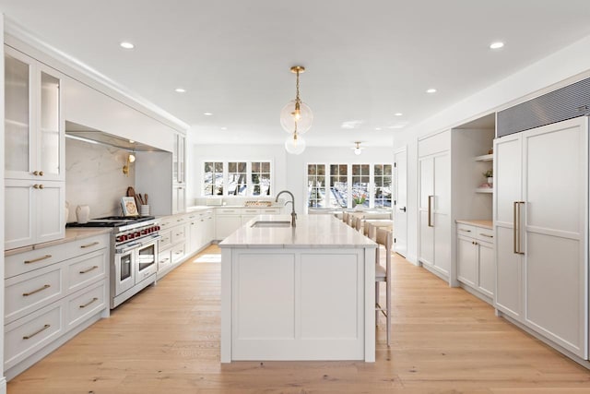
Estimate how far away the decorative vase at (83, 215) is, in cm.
362.9
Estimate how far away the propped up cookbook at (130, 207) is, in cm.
477.7
